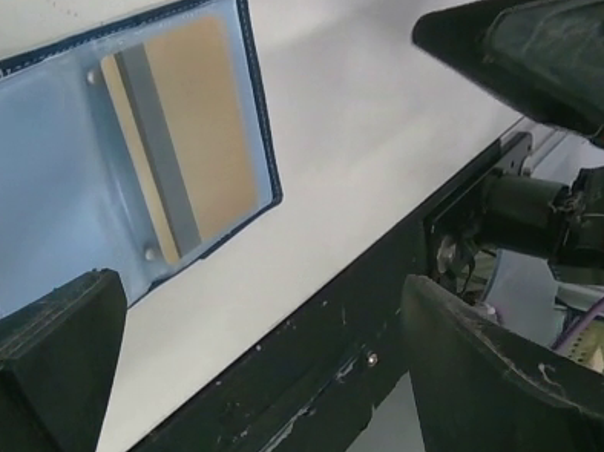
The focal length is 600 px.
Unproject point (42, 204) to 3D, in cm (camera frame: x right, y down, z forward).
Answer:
(-8.4, -0.7, 19.0)

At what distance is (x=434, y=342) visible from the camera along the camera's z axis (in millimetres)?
119

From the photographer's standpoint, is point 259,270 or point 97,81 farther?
point 259,270

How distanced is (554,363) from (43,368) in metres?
0.082

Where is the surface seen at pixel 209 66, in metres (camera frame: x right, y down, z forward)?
(-0.037, -0.063, 0.235)

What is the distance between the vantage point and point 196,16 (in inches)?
8.86

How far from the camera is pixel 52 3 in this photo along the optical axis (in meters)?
0.187

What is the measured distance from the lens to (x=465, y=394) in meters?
0.100

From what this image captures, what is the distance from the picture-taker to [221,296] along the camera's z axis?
282 mm

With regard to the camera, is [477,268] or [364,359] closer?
[364,359]

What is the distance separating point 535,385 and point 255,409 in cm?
26.1

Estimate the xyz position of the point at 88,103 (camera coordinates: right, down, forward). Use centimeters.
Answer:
(-7.2, -4.1, 19.7)

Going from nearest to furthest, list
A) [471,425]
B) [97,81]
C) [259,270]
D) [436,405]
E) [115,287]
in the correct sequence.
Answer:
[471,425] → [436,405] → [115,287] → [97,81] → [259,270]

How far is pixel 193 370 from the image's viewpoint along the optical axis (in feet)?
0.914

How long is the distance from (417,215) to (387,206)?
0.146 feet

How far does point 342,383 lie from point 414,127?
0.173 meters

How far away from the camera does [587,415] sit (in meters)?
0.064

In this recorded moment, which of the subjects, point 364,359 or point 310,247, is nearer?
point 310,247

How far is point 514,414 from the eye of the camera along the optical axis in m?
0.079

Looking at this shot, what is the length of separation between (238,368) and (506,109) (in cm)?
34.1

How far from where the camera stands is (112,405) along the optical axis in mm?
244

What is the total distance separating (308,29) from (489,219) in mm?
262

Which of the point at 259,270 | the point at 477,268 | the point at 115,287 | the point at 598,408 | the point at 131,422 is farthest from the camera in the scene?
the point at 477,268
